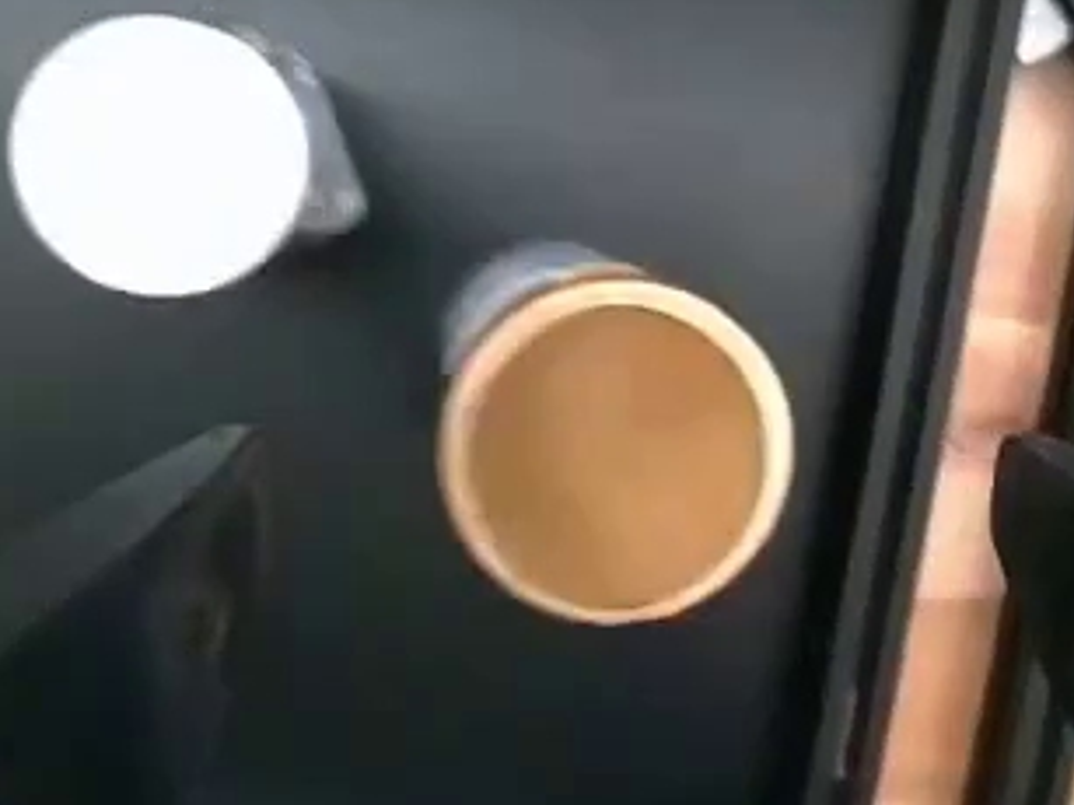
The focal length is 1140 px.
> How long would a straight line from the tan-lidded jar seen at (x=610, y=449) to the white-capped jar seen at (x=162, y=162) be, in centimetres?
8.9cm
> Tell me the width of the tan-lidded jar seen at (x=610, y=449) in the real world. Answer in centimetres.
6.0cm
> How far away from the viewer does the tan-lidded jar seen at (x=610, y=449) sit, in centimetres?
19.3cm
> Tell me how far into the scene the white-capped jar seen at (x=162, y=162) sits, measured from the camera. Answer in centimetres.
18.7cm
